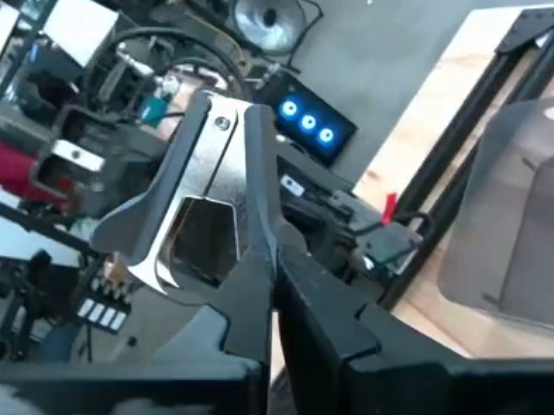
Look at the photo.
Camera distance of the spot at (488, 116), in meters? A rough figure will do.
0.55 m
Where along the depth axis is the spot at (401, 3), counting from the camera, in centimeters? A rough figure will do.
253 cm
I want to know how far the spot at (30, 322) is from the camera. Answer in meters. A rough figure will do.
1.45 m
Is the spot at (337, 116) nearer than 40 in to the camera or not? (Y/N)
N
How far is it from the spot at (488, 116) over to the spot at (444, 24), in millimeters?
1831 mm
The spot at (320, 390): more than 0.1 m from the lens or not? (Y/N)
N
